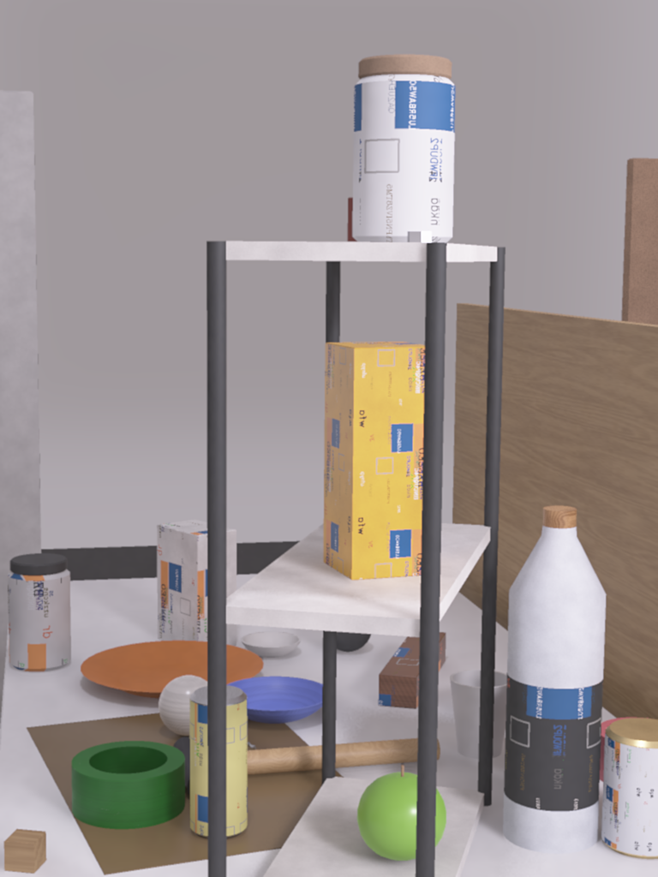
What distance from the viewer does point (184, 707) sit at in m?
1.559

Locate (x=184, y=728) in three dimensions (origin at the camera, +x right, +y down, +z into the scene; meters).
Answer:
(-0.160, 0.321, 1.566)

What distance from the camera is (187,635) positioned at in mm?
1938

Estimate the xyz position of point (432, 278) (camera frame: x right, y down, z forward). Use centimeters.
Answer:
(7.1, -11.0, 97.1)

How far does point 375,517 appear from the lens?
1.128 meters

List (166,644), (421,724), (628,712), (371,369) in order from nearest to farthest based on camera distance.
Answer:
(421,724) → (371,369) → (628,712) → (166,644)

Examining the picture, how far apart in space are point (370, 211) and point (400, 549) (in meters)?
0.270

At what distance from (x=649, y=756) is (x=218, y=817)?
0.421m

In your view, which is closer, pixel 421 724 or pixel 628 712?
pixel 421 724

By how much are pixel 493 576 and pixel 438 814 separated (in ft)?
0.814

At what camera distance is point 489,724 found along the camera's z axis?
138.4 cm

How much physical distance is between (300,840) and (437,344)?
53.2 cm

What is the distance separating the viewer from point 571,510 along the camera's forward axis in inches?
50.55

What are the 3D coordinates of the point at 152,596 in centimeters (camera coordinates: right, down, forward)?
(-28.1, 25.1, 224.3)

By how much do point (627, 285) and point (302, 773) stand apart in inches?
91.93

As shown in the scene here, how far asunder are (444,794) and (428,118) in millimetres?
669

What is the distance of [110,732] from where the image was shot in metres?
1.599

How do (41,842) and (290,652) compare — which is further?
(290,652)

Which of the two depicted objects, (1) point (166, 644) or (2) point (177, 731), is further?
(1) point (166, 644)

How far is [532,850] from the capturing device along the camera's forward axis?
129.3 centimetres

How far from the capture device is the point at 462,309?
2399 millimetres

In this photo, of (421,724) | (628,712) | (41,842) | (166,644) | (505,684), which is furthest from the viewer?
(166,644)

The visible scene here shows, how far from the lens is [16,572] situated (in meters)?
1.820
